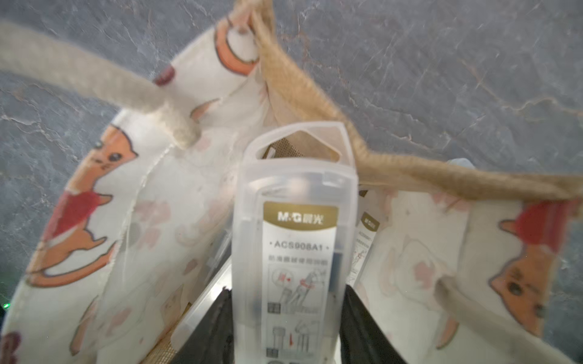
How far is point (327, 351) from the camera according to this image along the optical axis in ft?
0.252

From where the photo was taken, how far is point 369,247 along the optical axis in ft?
0.528

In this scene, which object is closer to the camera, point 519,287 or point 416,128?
point 519,287

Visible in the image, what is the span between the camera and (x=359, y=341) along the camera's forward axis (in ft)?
0.200

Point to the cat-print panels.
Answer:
(189, 201)

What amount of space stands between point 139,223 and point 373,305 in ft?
0.513

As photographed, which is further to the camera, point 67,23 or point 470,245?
point 67,23

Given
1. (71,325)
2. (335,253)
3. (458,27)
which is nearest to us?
(335,253)

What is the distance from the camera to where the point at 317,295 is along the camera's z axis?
70 millimetres

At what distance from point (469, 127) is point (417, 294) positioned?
190 millimetres

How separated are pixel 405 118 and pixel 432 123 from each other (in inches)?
1.12

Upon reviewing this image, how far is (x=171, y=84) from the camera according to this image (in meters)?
0.069

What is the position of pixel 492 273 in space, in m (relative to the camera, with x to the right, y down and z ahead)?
(0.081, 0.034, 0.080)

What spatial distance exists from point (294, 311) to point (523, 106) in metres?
0.307

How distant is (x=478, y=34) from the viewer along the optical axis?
0.701 ft

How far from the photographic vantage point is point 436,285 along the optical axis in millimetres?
102

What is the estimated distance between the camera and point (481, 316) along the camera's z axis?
0.082 meters

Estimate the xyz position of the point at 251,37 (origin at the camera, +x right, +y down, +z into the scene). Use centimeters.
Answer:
(-1.2, -4.6, 7.0)
